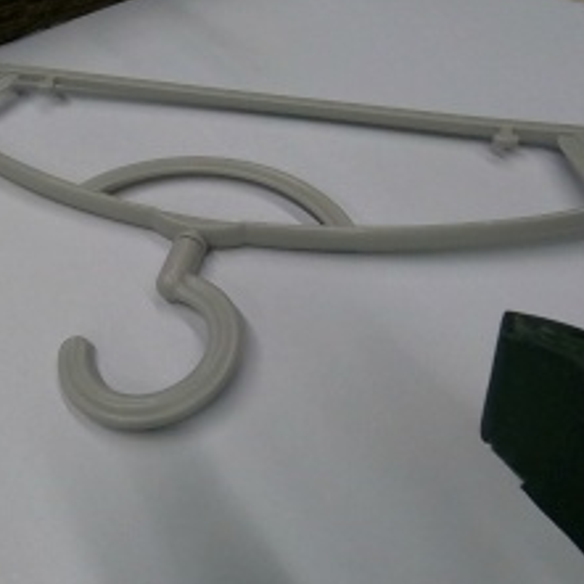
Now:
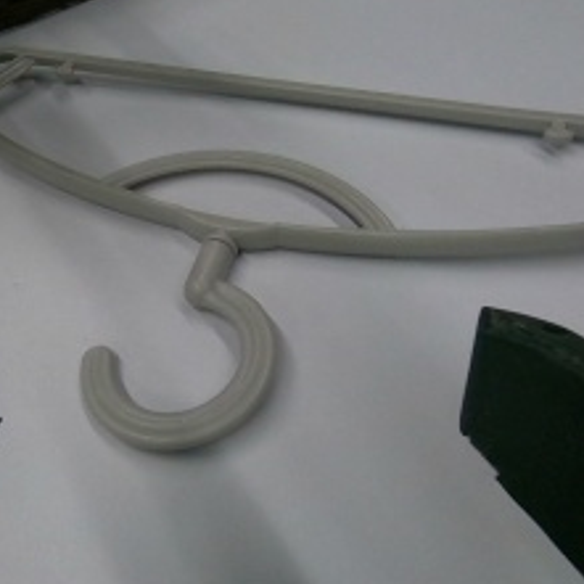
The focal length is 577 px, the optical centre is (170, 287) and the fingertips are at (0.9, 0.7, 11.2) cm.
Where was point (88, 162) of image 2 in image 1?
[68, 169]
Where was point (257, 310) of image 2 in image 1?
[225, 301]
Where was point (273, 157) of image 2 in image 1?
[242, 162]
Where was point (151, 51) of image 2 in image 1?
[129, 66]
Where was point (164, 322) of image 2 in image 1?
[137, 313]
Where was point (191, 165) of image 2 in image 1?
[165, 170]
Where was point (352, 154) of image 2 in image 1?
[316, 159]
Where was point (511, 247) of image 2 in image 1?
[462, 240]
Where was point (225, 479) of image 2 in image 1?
[194, 456]
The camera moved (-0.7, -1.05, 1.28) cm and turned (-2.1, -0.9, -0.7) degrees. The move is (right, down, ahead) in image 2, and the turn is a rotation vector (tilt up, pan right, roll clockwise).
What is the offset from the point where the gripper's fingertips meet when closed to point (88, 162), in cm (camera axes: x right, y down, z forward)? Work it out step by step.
In image 1: (68, 169)
Lens distortion: small
With the camera's turn undone = (68, 169) rotated by (2.1, 0.9, 0.7) degrees = (78, 146)
Shift in y = 146 - 162 = -16 px
Pixels from centre = 146 - 287 = -141 px
Depth = (focal length × move down - pixels from centre × move ahead) / shift = (577 × (-1.05) - (-141) × 1.28) / (-16) = (-605.85 - (-180.48)) / (-16) = -425.37 / (-16) = 26.6 cm
Right of the camera = (x - centre x) × depth / focal length = (88 - 170) × 26.6 / 577 = -3.8 cm
Down from the camera = (y - centre y) × depth / focal length = (162 - 287) × 26.6 / 577 = -5.8 cm
From the fingertips = (right, down, depth) - fingertips = (-3.8, -5.8, 26.6) - (0.9, 0.7, 11.2) = (-4.7, -6.5, 15.4) cm
Is that point where the fingertips would close? no
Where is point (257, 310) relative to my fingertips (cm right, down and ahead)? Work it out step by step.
In image 1: (225, 301)
Lens distortion: small
With the camera's turn undone = (225, 301) rotated by (2.1, 0.9, 0.7) degrees = (234, 281)
Shift in y = 281 - 310 = -29 px
Pixels from centre = 281 - 287 = -6 px
Depth = (focal length × move down - pixels from centre × move ahead) / shift = (577 × (-1.05) - (-6) × 1.28) / (-29) = (-605.85 - (-7.68)) / (-29) = -598.17 / (-29) = 20.6 cm
Right of the camera = (x - centre x) × depth / focal length = (257 - 170) × 20.6 / 577 = 3.1 cm
Down from the camera = (y - centre y) × depth / focal length = (310 - 287) × 20.6 / 577 = 0.8 cm
From the fingertips = (right, down, depth) - fingertips = (3.1, 0.8, 20.6) - (0.9, 0.7, 11.2) = (2.2, 0.1, 9.4) cm
Is that point where the fingertips would close? no
